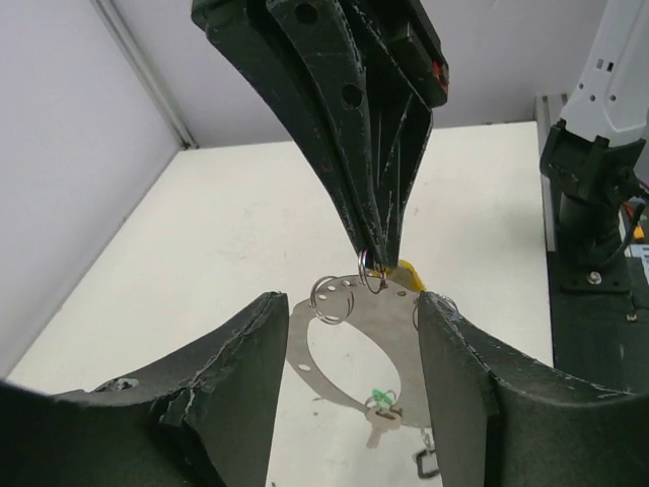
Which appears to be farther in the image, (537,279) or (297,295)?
(297,295)

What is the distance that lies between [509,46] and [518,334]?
0.469 metres

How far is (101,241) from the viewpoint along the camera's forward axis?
2.625ft

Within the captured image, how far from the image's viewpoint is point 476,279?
0.512 m

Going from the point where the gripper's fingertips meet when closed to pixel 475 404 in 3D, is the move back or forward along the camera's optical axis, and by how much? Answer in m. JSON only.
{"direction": "back", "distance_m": 0.072}

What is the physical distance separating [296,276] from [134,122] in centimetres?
50.2

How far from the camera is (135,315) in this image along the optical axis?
2.122 ft

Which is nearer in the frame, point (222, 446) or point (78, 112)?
point (222, 446)

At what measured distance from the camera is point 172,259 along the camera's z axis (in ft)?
2.328

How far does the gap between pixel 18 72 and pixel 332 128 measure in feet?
2.271

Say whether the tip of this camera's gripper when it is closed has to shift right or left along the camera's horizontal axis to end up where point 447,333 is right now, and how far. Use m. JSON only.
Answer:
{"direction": "right", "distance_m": 0.020}

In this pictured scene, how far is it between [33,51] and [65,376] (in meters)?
0.483

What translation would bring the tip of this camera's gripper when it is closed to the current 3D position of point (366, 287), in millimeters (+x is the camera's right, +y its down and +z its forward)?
(11, 2, 64)

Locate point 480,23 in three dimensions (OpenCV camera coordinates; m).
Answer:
(0.239, -0.336, 0.656)

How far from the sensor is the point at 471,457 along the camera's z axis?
79 millimetres

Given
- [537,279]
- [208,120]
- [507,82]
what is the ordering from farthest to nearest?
[208,120]
[507,82]
[537,279]

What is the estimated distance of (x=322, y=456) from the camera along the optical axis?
42.5 centimetres

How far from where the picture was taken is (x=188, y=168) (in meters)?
0.903

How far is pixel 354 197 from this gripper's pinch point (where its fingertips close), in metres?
0.059

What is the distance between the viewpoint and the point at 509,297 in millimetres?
481

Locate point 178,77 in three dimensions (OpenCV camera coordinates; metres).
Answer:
(-0.282, -0.323, 0.878)

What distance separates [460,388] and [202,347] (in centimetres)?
5.5

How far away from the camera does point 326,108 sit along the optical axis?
0.588 feet

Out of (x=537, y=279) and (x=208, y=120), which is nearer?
(x=537, y=279)

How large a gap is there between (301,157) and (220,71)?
0.752 ft

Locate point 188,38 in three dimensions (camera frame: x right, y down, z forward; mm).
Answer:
(-243, -369, 807)

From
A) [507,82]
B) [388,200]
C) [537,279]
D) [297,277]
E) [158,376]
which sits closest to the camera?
[158,376]
